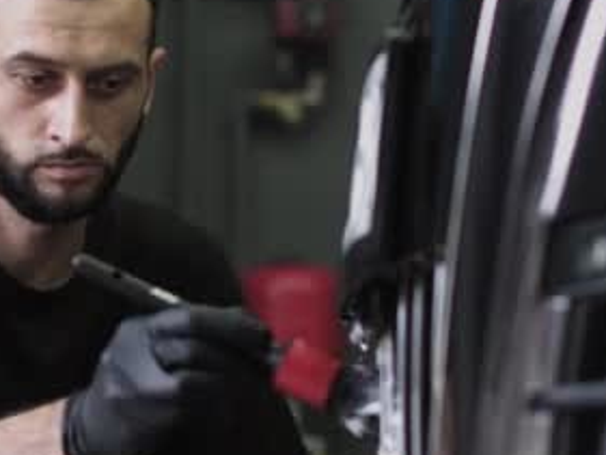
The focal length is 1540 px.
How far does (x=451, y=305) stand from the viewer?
1.62 ft

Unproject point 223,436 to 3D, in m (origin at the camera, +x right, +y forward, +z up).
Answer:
(-0.07, 1.29, -0.18)

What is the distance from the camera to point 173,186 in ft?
10.8

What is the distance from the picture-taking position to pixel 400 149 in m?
0.60

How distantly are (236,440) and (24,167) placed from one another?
299 millimetres

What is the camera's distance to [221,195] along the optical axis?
3.31 m

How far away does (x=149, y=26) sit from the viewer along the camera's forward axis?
126 centimetres

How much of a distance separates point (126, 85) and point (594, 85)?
2.57 ft

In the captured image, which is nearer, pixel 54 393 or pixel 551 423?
pixel 551 423

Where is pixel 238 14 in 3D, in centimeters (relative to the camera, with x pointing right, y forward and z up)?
(-14, 334, 46)

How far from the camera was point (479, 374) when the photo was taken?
0.48 metres

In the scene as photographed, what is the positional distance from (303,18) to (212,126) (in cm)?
30

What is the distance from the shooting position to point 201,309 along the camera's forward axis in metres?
0.67

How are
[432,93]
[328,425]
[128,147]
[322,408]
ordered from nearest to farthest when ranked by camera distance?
[432,93] < [322,408] < [128,147] < [328,425]

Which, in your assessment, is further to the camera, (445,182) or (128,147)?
(128,147)

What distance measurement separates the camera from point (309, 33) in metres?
3.22

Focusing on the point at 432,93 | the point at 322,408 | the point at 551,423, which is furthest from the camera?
the point at 322,408

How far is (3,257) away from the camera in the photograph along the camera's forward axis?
4.27 ft

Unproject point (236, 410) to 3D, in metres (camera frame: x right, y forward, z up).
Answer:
(-0.06, 1.28, -0.15)

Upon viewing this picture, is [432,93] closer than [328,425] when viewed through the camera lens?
Yes

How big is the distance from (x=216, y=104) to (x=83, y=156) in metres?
2.16

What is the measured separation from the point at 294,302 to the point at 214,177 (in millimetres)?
445

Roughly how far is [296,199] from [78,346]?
206cm
